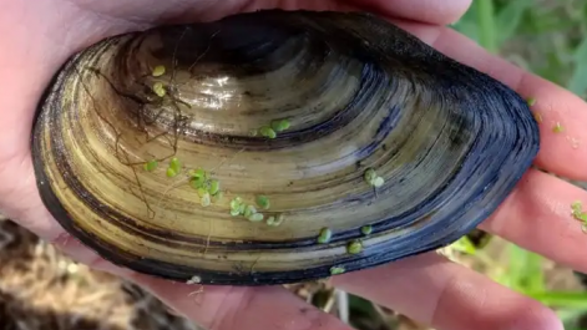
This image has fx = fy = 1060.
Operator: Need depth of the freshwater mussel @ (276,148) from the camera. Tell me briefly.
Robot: Looks like 25.6 cm.
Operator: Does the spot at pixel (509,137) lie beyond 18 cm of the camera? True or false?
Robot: True.
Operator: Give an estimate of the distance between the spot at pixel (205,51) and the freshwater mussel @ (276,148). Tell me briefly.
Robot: ~3.0 cm
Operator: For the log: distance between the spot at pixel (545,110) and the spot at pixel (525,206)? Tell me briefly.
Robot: Just about 2.7 cm.
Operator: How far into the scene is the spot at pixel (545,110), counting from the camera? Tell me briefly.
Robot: I'd say 29.0 cm.
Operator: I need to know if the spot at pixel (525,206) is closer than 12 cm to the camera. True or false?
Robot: False.
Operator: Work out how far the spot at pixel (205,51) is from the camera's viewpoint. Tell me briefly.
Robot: The depth is 25.9 cm.
